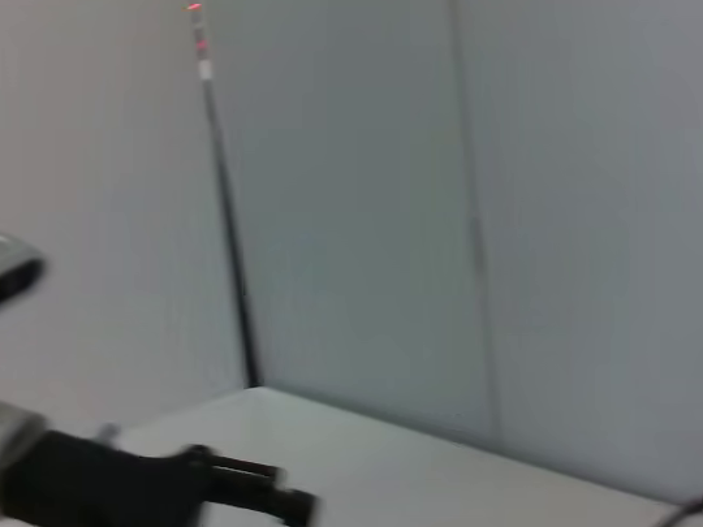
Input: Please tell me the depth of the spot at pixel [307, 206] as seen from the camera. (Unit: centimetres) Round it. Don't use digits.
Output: eighty-one centimetres
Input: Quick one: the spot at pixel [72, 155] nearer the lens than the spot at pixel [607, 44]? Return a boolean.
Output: false
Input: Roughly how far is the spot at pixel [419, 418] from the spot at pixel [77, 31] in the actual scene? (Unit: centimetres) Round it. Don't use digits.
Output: fifty-two centimetres
